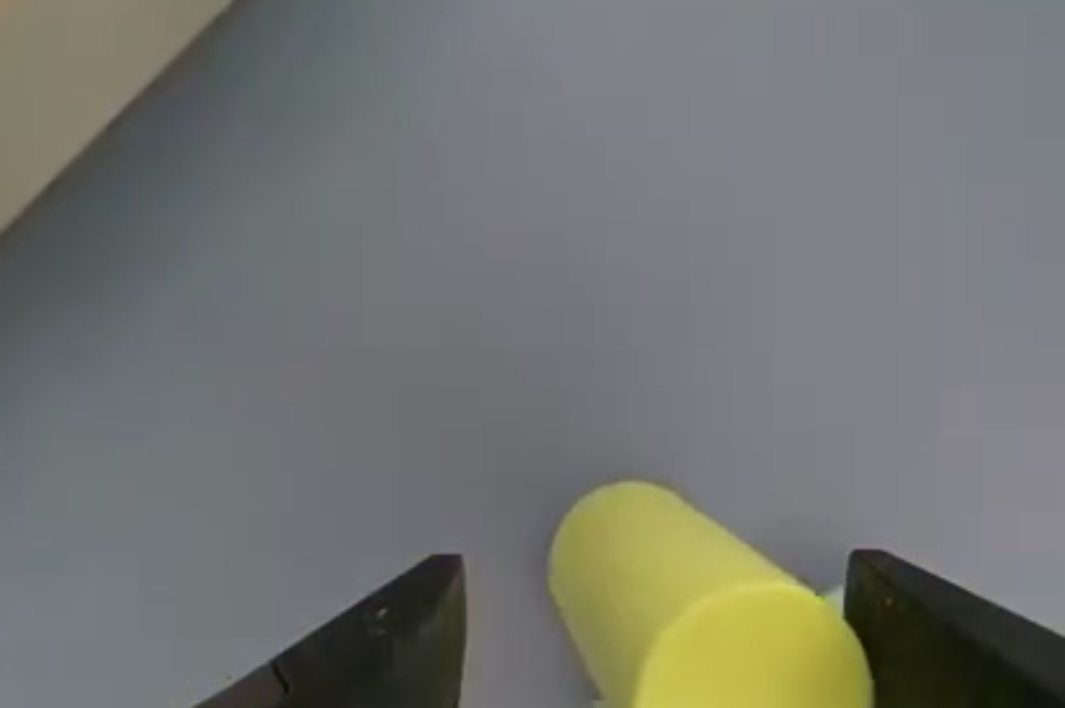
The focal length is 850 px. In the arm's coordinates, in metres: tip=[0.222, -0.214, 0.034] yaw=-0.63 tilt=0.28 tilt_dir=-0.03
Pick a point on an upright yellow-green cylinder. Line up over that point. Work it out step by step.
Upright yellow-green cylinder: at (722, 672)
Where the gripper would land: (649, 595)
Error right in the image ≈ 0.002 m
Error up in the image ≈ -0.002 m
Image right, in the arm's axes = (cos(yaw), sin(yaw)) = (cos(-0.63), sin(-0.63)) = (0.808, -0.589)
Image up, in the arm's axes = (-sin(yaw), cos(yaw)) = (0.589, 0.808)
Move = error right * image right + error up * image up = 0.002 * (0.808, -0.589) + (-0.002) * (0.589, 0.808) = (0.000, -0.003) m
Goal = tip + move = (0.222, -0.214) + (0.000, -0.003) = (0.222, -0.217) m
Distance to move = sqrt(0.000^2 + (-0.003)^2) = 0.003 m
Lined up before moving (within 0.02 m)? 0.003 < 0.02, so yes
